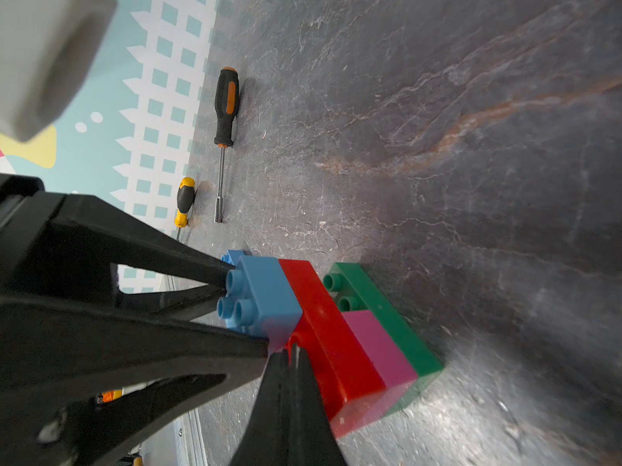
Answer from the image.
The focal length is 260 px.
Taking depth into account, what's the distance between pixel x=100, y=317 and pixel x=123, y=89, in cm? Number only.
64.1
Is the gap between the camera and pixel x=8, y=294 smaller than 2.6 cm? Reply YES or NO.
NO
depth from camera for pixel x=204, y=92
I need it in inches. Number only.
20.5
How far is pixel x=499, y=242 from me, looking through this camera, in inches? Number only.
4.2
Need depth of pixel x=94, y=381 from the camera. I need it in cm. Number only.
6.2
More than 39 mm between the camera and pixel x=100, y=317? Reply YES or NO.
YES
